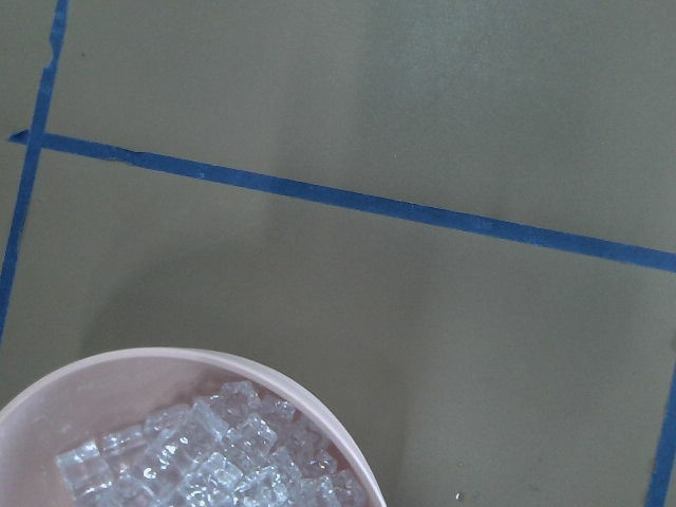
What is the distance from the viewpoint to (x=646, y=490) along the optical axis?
0.874 feet

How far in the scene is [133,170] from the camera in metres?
0.303

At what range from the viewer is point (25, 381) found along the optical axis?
12.19 inches

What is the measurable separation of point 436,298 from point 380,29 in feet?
0.528

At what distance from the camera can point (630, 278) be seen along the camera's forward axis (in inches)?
10.59

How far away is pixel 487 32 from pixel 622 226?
0.438 ft

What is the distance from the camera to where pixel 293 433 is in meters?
0.258

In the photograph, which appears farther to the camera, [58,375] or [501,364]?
[501,364]

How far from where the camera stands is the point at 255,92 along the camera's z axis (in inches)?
11.59

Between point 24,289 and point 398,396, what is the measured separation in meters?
0.244

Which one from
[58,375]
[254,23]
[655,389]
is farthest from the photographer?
[254,23]

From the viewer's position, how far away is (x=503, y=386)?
0.276 metres

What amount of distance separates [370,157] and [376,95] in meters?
0.037

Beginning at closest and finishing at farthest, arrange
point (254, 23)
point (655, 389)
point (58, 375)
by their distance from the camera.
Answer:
point (58, 375)
point (655, 389)
point (254, 23)

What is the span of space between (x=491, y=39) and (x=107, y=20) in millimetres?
236

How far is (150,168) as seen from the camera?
0.987 feet

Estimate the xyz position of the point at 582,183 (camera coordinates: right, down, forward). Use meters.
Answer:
(0.136, -0.038, 0.273)

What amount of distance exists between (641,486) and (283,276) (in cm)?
23.1

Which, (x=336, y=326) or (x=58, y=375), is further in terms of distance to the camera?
(x=336, y=326)

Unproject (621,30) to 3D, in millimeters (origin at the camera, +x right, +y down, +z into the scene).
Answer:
(158, -124, 272)

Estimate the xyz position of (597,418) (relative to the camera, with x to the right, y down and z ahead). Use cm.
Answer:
(14.3, 9.3, 27.0)

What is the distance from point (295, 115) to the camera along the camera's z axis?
0.956 ft
